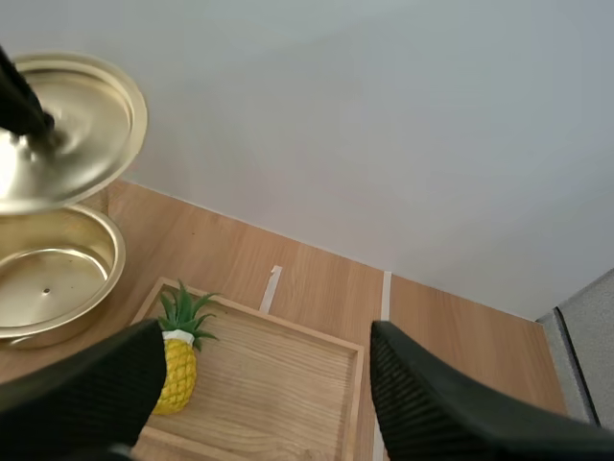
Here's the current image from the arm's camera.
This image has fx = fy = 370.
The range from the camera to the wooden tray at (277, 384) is 16.1 inches.
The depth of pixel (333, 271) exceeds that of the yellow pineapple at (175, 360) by 8.1 inches.
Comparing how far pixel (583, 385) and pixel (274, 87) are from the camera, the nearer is pixel (274, 87).
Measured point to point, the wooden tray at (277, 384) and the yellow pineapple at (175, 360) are 4.8 inches apart.
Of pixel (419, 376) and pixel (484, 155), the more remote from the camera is pixel (484, 155).
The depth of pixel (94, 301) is 13.7 inches.
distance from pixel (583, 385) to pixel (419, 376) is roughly 22.5 inches
